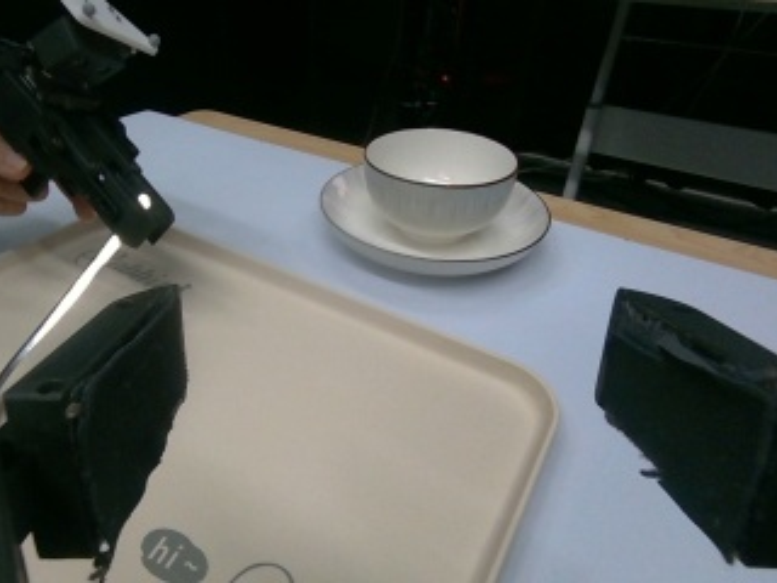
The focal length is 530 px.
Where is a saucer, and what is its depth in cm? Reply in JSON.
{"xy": [401, 256], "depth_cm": 36.7}
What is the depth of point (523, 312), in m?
0.360
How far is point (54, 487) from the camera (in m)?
0.065
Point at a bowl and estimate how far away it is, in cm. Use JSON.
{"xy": [440, 171], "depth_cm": 43.9}
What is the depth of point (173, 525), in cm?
23.0
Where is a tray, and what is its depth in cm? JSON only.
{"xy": [360, 440], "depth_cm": 26.8}
